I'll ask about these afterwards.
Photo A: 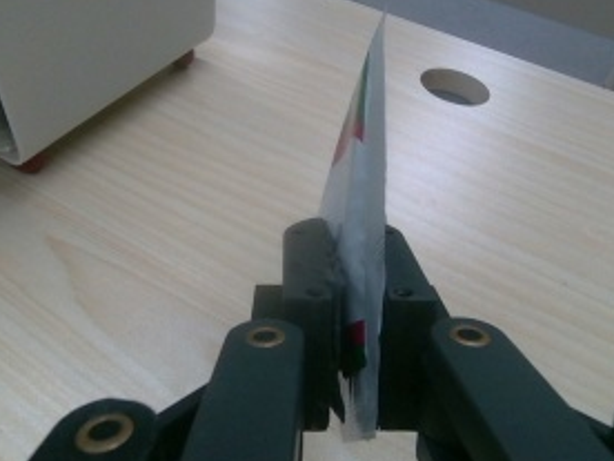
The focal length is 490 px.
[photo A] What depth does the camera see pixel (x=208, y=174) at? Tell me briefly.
The camera is separated from pixel (x=208, y=174) by 24.2 cm.
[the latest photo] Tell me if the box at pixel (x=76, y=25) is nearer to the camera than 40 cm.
yes
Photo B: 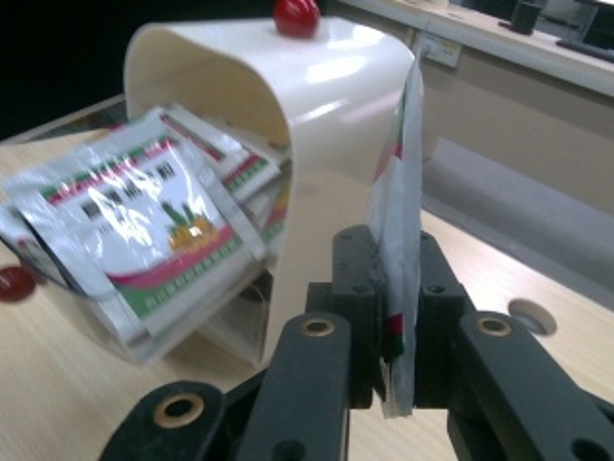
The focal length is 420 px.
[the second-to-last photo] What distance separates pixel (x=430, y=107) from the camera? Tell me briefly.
The camera depth at pixel (x=430, y=107) is 31.6 cm.
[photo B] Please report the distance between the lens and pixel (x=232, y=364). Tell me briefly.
The distance from the camera to pixel (x=232, y=364) is 30.7 cm.
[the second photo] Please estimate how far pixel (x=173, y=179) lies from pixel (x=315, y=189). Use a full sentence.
The segment joining pixel (x=173, y=179) and pixel (x=315, y=189) has a length of 7.0 cm.
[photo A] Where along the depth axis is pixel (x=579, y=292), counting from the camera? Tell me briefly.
The camera depth at pixel (x=579, y=292) is 22.6 cm.
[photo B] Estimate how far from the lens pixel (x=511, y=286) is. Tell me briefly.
From the lens, pixel (x=511, y=286) is about 42.7 cm away.
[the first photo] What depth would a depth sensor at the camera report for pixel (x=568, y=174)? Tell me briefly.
Pixel (x=568, y=174) is at a depth of 28.8 cm.
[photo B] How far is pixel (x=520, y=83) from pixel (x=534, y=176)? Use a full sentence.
A string stretched from pixel (x=520, y=83) to pixel (x=534, y=176) would measure 33.1 cm.
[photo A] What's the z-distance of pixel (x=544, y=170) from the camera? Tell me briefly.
The distance between the lens and pixel (x=544, y=170) is 28.8 cm.
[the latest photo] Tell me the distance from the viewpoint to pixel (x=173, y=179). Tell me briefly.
Along the camera's viewing axis, pixel (x=173, y=179) is 20.3 cm out.
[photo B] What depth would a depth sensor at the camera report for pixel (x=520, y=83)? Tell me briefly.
From the lens, pixel (x=520, y=83) is about 135.1 cm away.
